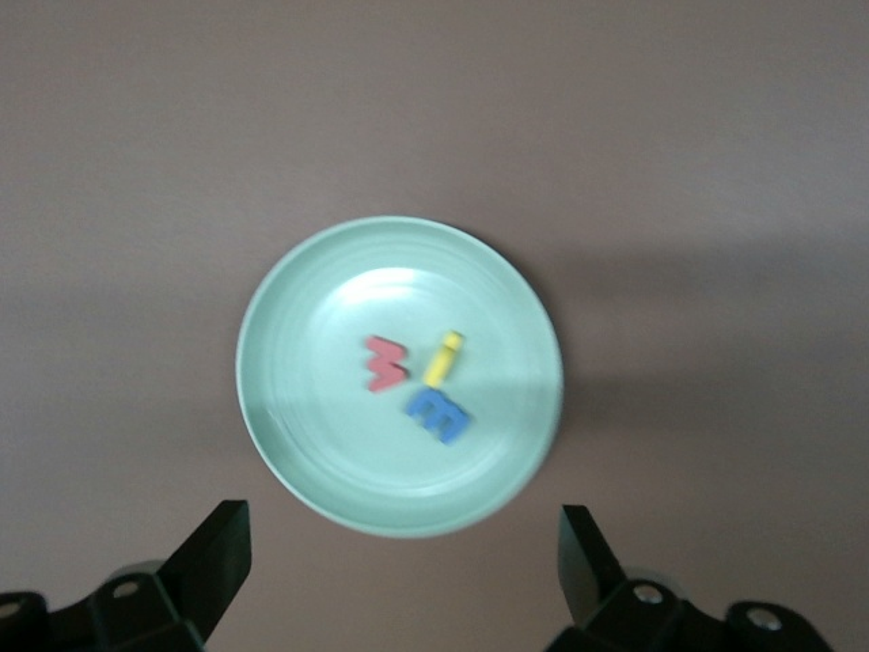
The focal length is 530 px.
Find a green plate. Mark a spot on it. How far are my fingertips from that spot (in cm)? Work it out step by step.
Where the fingertips would meet: at (405, 530), depth ≈ 16.4 cm
Green plate: at (405, 281), depth ≈ 33.1 cm
Ahead = object depth - fingertip depth = 33.1 - 16.4 = 16.7 cm
Right of the fingertips ≈ -1.1 cm
Down from the fingertips ≈ -9.4 cm
Distance = √(ahead² + right² + down²) = √(16.7² + (-1.1)² + (-9.4)²) = 19.2 cm
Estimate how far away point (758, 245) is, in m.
0.31
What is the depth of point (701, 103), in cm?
30.4
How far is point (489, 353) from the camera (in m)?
0.33
